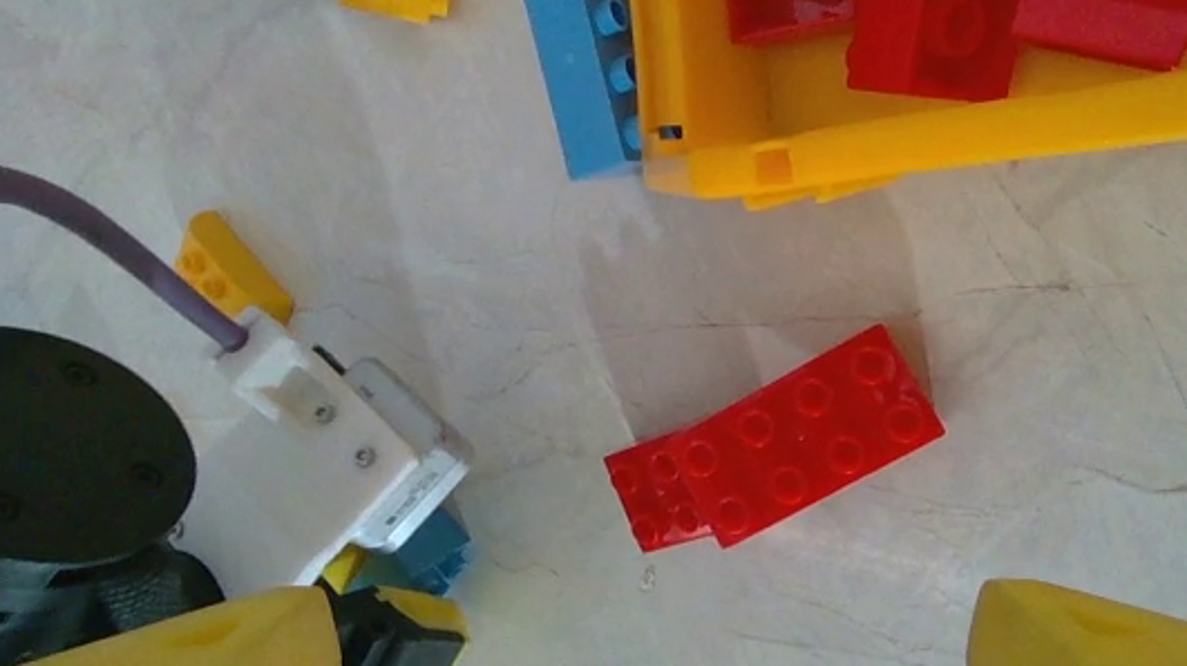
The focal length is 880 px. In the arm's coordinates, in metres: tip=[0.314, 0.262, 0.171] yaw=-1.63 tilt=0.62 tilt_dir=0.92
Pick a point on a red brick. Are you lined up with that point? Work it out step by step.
Red brick: pixel (779, 436)
Going straight down, the gripper lands at: (958, 362)
Error right in the picture ≈ -0.036 m
Error up in the picture ≈ -0.016 m
Picture right, in the arm's axes = (cos(yaw), sin(yaw)) = (cos(-1.63), sin(-1.63)) = (-0.059, -0.998)
Picture up, in the arm's axes = (-sin(yaw), cos(yaw)) = (0.998, -0.059)
Move = error right × picture right + error up × picture up = -0.036 × (-0.059, -0.998) + (-0.016) × (0.998, -0.059) = (-0.014, 0.037) m
Goal = tip + move = (0.314, 0.262) + (-0.014, 0.037) = (0.300, 0.299) m
Distance to move = √((-0.014)² + 0.037²) = 0.040 m
Lined up (within 0.02 m)? 0.040 ≥ 0.02, so no
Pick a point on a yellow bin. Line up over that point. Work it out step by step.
Yellow bin: pixel (1004, 128)
Going straight down, the gripper lands at: (958, 362)
Error right in the picture ≈ 0.022 m
Error up in the picture ≈ 0.055 m
Picture right, in the arm's axes = (cos(yaw), sin(yaw)) = (cos(-1.63), sin(-1.63)) = (-0.059, -0.998)
Picture up, in the arm's axes = (-sin(yaw), cos(yaw)) = (0.998, -0.059)
Move = error right × picture right + error up × picture up = 0.022 × (-0.059, -0.998) + 0.055 × (0.998, -0.059) = (0.054, -0.025) m
Goal = tip + move = (0.314, 0.262) + (0.054, -0.025) = (0.368, 0.237) m
Distance to move = √(0.054² + (-0.025)²) = 0.060 m
Lined up already (within 0.02 m)? 0.060 ≥ 0.02, so no
